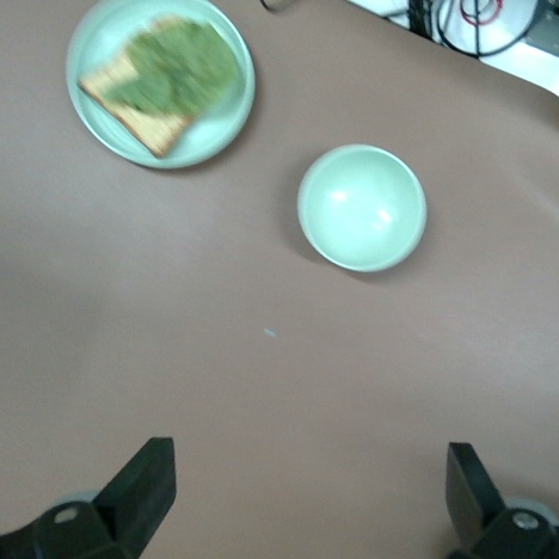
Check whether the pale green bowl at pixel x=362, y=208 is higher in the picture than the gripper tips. Yes.
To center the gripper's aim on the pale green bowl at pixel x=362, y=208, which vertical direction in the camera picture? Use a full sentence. For pointing at the pale green bowl at pixel x=362, y=208, the required shift in the wrist image is up.
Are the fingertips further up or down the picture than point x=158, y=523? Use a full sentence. In the picture, the fingertips appear further up.
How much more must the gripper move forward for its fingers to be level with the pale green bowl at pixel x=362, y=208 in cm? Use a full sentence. The forward offset of the pale green bowl at pixel x=362, y=208 from the gripper's fingertips along the tool axis is 38.6 centimeters.
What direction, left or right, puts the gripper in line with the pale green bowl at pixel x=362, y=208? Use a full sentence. The pale green bowl at pixel x=362, y=208 lies to the gripper's right.
